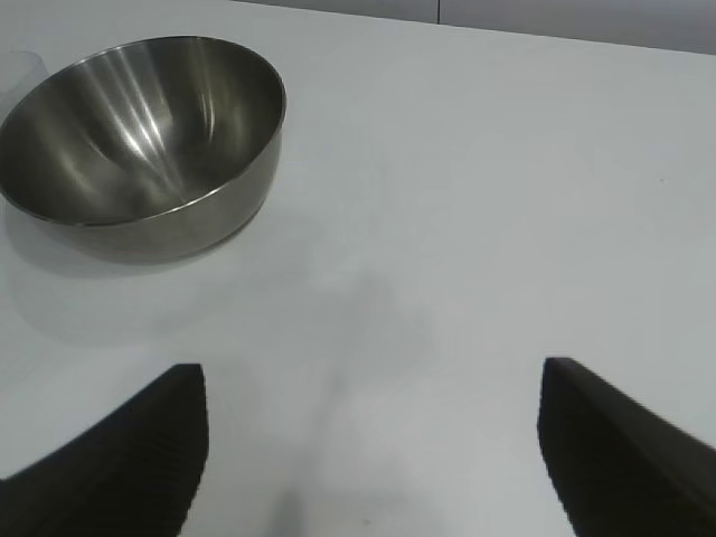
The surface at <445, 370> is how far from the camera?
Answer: roughly 37.4 centimeters
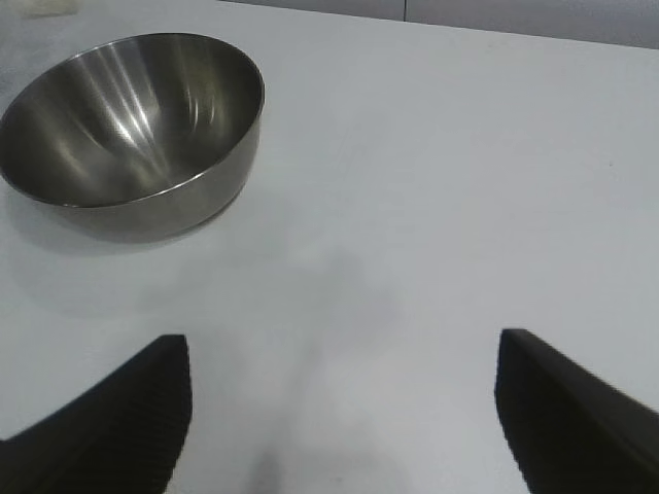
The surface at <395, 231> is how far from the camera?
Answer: roughly 44.3 centimeters
